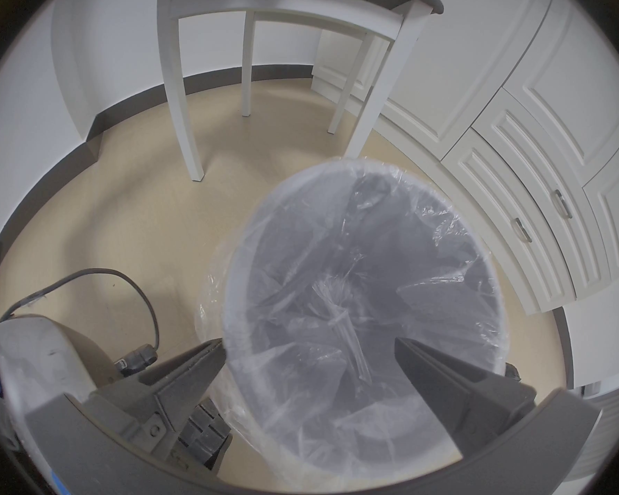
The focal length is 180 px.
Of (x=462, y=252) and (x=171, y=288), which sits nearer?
(x=462, y=252)

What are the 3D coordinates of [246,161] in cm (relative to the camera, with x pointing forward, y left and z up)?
(44.8, 17.0, 23.5)

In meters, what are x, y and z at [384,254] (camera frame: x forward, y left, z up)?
(0.192, -0.083, -0.007)

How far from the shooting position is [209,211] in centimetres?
35.9

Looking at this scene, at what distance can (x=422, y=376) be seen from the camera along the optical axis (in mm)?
59

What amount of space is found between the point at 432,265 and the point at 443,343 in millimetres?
80

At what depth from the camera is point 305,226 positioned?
0.143m

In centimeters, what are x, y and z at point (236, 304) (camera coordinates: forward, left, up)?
(7.4, 3.2, -2.5)

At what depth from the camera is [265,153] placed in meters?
0.478

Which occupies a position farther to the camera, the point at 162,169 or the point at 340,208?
the point at 162,169

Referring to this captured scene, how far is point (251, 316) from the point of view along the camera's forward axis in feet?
0.256

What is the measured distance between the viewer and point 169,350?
0.226 metres

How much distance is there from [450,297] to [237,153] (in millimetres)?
563

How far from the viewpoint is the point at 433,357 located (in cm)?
5.8

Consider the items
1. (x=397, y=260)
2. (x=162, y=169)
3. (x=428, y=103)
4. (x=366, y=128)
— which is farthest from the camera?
(x=428, y=103)

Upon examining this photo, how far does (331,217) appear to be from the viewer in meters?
0.156

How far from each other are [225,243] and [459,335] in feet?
1.246

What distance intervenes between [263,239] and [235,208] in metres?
0.317

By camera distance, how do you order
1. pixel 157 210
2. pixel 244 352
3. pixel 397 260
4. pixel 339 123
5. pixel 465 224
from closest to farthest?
pixel 244 352 → pixel 465 224 → pixel 397 260 → pixel 157 210 → pixel 339 123

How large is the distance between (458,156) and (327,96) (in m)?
0.696

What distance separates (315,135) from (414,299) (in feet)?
1.993

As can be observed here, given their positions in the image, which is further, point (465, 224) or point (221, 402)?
point (221, 402)

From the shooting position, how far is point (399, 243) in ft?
0.575
